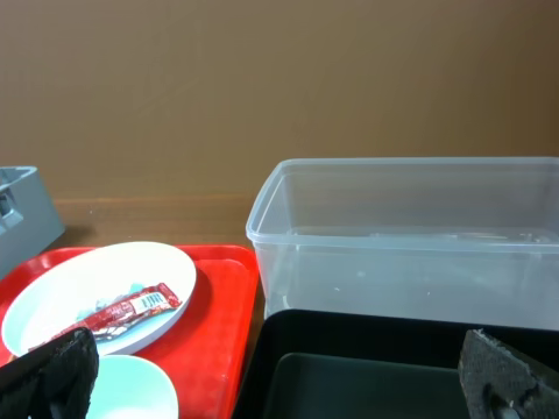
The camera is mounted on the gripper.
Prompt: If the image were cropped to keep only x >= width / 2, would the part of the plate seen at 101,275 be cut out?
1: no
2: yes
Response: 2

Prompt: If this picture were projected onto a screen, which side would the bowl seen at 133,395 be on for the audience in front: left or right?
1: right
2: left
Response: 2

